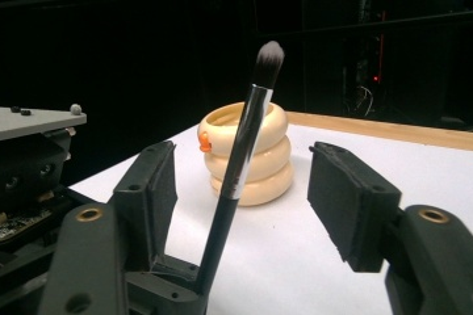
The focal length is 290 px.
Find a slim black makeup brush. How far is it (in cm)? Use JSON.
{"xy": [270, 55], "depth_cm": 8.8}
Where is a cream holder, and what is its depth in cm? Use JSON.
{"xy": [272, 169], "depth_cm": 30.6}
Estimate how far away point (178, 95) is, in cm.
114.0
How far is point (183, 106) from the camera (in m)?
1.170
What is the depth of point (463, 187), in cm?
28.2
